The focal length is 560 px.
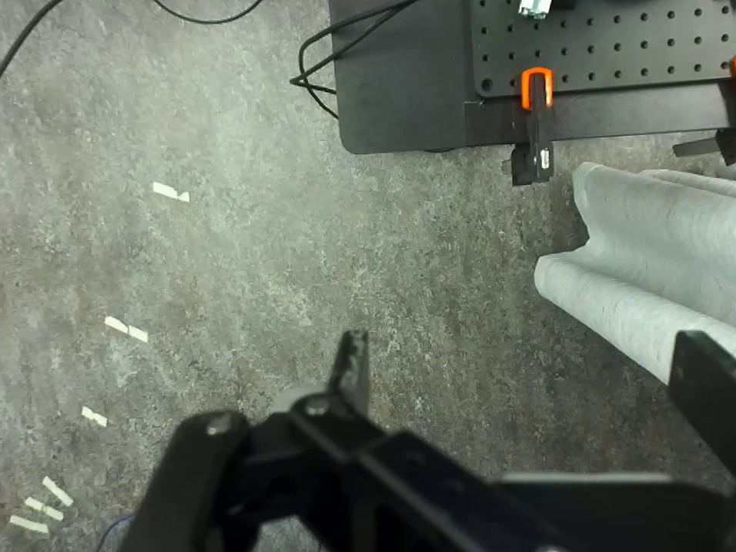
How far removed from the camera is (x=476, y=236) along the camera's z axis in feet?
4.766

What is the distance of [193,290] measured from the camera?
5.096ft

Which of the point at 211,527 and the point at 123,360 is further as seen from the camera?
the point at 123,360

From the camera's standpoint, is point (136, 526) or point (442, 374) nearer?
point (136, 526)

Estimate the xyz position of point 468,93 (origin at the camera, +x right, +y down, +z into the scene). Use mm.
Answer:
(101, -184, 558)

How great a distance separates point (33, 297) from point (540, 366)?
1.398m

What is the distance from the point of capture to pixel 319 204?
1.483 meters

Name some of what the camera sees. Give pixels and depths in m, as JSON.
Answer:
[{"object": "black mounting table", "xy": [407, 114], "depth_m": 0.570}]

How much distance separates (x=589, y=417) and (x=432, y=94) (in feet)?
4.087

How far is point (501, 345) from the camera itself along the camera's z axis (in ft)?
4.915

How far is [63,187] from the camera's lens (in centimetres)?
155.3

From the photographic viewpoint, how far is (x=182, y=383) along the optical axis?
1.593m

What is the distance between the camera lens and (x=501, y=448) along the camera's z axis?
1.556m

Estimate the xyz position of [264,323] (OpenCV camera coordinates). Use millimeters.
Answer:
(-279, 130, 1544)

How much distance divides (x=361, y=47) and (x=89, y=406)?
1446 mm

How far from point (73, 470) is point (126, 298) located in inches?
20.90

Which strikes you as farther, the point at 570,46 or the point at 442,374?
the point at 442,374

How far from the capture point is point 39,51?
149.8cm
